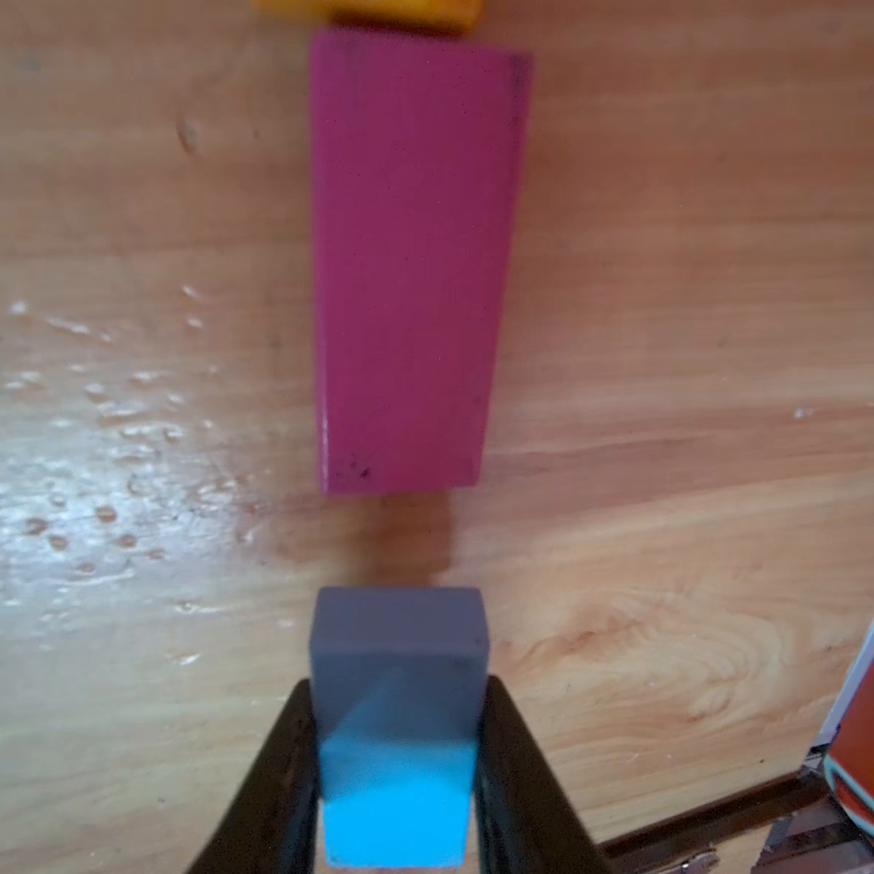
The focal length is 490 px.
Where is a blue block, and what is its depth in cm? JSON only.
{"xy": [396, 642], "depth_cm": 7.6}
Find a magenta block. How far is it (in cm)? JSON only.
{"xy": [421, 104], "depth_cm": 6.5}
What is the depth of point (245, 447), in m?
0.095
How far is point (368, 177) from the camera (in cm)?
6.7
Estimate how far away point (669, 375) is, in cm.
10.8
